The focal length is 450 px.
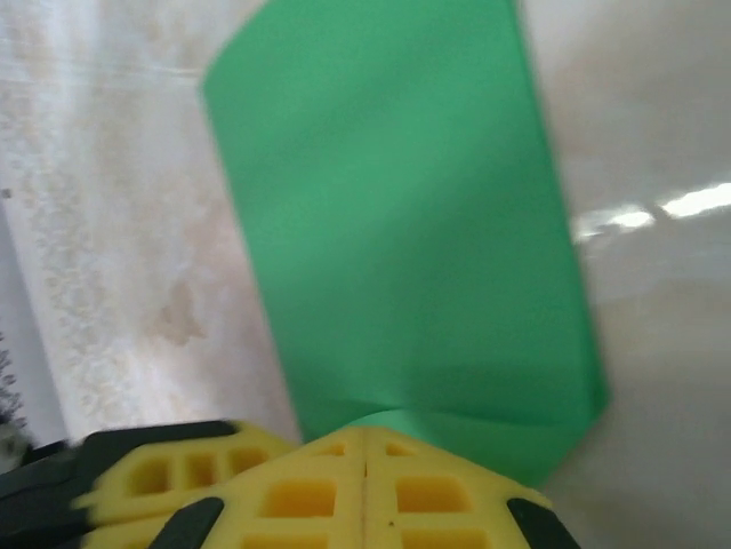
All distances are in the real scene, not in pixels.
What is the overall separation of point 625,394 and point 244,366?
0.406ft

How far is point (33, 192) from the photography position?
0.383 meters

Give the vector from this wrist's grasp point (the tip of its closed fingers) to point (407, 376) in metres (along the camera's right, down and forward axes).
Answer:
(0.009, -0.014, 0.007)

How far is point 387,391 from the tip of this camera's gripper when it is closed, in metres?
0.016

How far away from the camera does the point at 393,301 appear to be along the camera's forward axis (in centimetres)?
10.0

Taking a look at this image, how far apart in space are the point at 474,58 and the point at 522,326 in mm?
46

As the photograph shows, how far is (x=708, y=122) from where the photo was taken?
0.182ft

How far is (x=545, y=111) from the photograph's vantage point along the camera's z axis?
0.069 meters

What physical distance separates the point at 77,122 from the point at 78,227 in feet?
0.250

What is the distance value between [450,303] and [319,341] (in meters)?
0.047

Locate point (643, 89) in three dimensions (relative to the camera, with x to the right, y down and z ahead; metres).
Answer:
(0.037, -0.025, 0.060)

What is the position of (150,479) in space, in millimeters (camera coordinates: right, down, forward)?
(-52, 49, 108)

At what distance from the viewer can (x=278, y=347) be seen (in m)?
0.140

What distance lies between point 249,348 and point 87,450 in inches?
2.20

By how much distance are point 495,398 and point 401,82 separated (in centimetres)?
6.3

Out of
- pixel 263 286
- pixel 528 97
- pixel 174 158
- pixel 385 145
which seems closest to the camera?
pixel 528 97

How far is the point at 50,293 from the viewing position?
16.87 inches

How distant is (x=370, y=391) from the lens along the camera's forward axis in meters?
0.111

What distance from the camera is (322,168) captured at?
109mm

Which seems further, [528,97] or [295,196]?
[295,196]

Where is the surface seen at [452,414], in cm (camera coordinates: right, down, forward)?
(1.8, 2.8, 9.3)

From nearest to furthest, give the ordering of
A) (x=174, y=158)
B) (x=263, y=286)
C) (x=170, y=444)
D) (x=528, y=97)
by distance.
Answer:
(x=528, y=97)
(x=170, y=444)
(x=263, y=286)
(x=174, y=158)

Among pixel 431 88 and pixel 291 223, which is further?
pixel 291 223

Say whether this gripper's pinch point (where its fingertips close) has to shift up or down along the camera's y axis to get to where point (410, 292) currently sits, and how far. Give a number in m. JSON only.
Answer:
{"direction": "up", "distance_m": 0.033}

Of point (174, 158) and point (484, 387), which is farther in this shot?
point (174, 158)

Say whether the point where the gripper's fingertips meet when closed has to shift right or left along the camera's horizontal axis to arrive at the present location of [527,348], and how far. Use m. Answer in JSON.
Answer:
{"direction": "right", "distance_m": 0.028}

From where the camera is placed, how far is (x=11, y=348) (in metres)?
0.576
